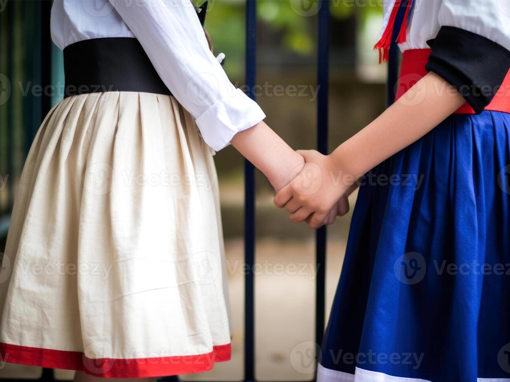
Does a 8 cm opening suffice to grasp the black cuff at (x=469, y=64) across its width? (yes/no)

no

I'd like to know the width of the cream pleated skirt at (x=115, y=243). Roughly is fine.

30 cm

